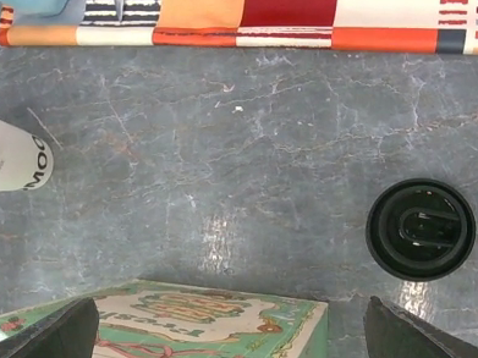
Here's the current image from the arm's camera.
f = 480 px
viewer distance to the black lid at (422, 221): 0.40 m
the black lid at (422, 221) real width: 0.09 m
